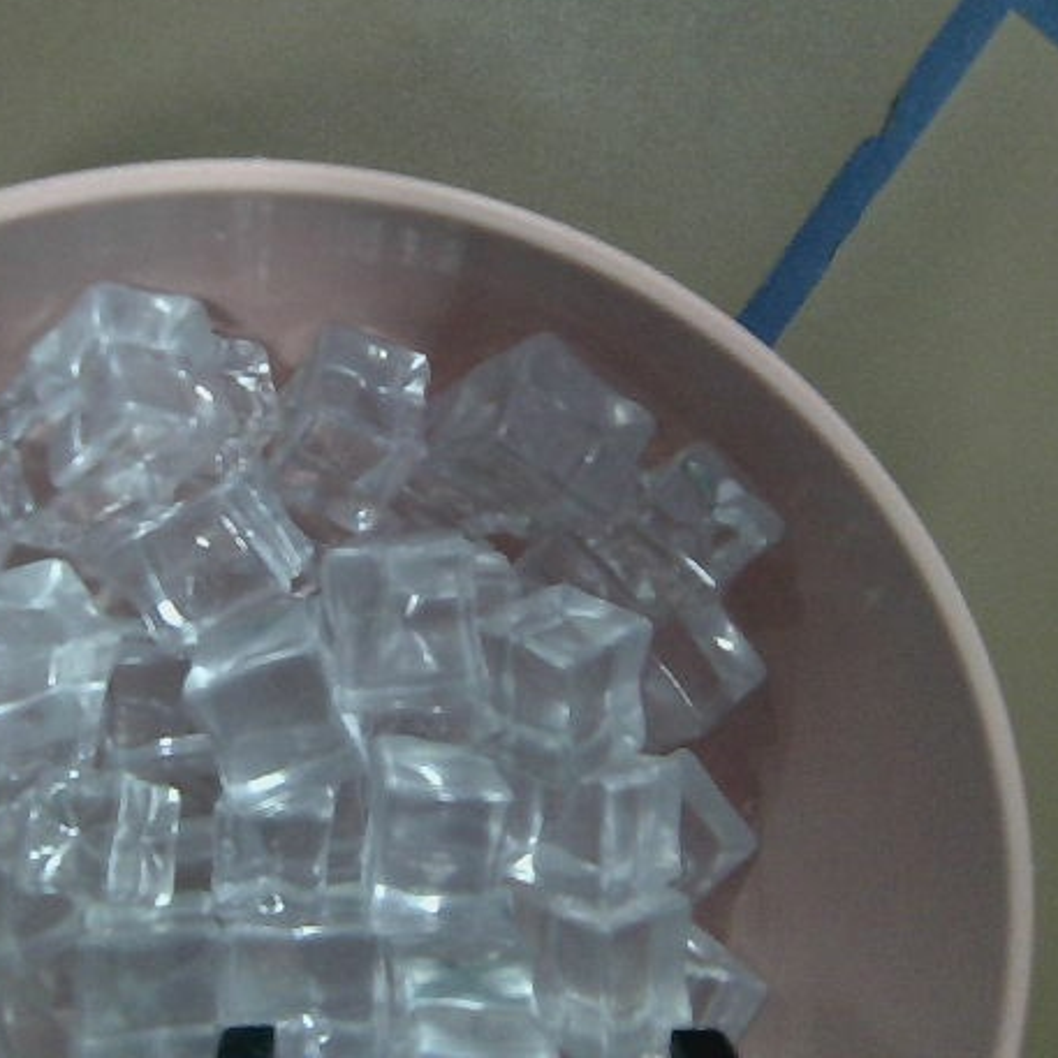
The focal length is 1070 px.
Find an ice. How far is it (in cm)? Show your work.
Position in the image: (348, 443)
Opposite edges: (282, 413), (421, 448)
Size in pixels = sqrt((421 - 282)^2 + (448 - 413)^2) = 143 px
Real size ≈ 2.2 cm
Distance = focal length * real size / size in pixels = 1070 * 2.2 / 143 = 16.5 cm
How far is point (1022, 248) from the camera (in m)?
0.23
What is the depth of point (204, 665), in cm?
16.2
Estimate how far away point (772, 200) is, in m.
0.22
